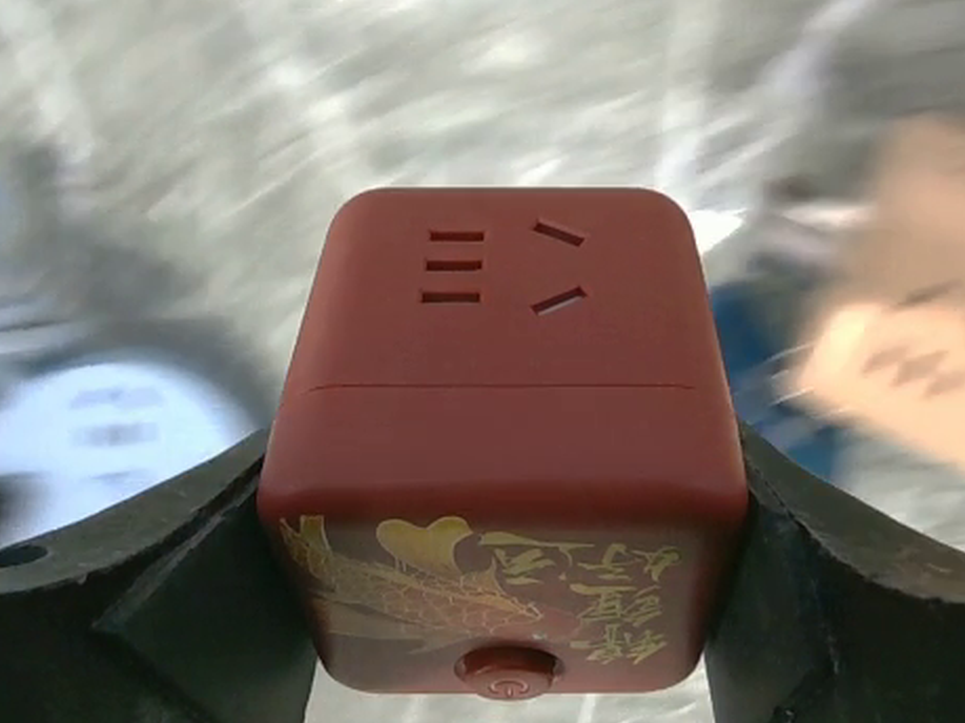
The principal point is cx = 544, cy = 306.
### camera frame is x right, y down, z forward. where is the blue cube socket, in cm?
(5.9, 1.0, 23.2)

